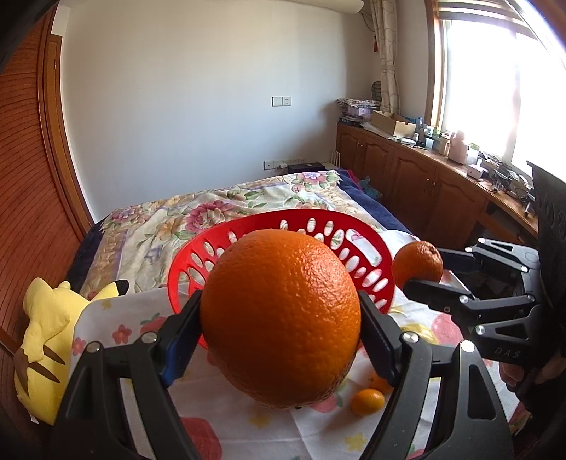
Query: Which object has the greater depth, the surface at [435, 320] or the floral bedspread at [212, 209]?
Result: The floral bedspread at [212, 209].
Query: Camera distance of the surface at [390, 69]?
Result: 1.29 meters.
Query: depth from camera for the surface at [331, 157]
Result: 2.11 meters.
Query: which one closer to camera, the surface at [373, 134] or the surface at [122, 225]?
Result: The surface at [122, 225].
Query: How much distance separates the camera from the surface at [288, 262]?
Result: 0.08 meters.
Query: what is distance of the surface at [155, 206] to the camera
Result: 1.01 meters.
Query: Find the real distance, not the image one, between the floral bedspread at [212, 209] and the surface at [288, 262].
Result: 0.98 meters.
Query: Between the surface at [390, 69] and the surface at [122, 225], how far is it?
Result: 2.25 meters.
